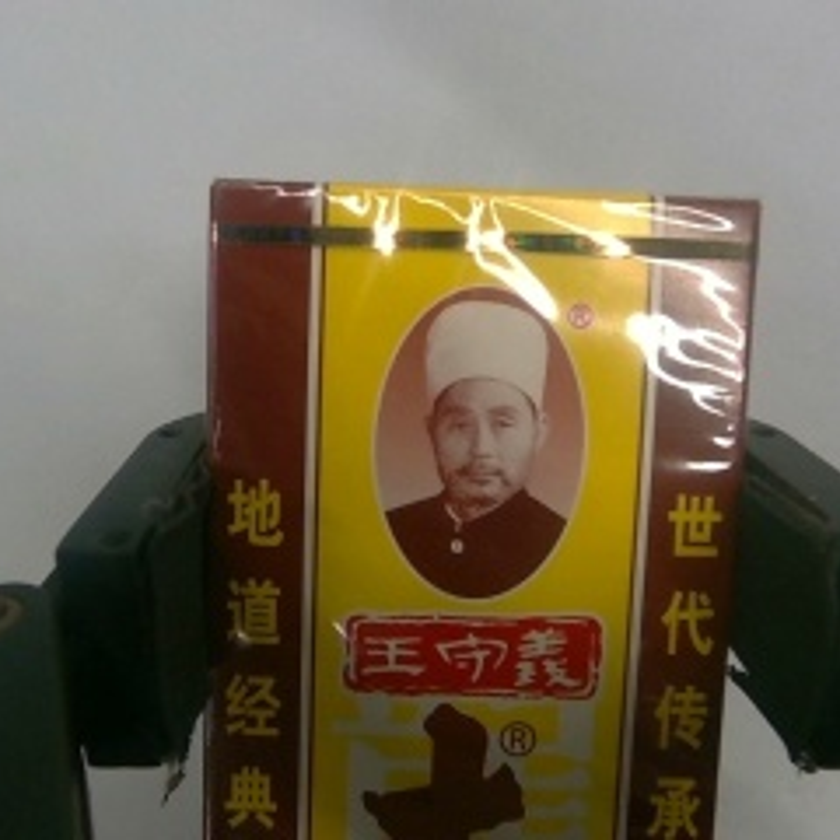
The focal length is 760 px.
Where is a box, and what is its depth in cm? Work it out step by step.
Pixel: (477, 376)
Edge pixels: (213, 508), (735, 517)
Size in pixels = √((735 - 213)² + (517 - 508)²) = 522 px
True size ≈ 5.5 cm
Distance from the camera = focal length · true size / size in pixels = 760 · 5.5 / 522 = 8.0 cm
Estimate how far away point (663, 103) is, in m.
0.15
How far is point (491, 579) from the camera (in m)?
0.08
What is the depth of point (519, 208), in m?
0.08
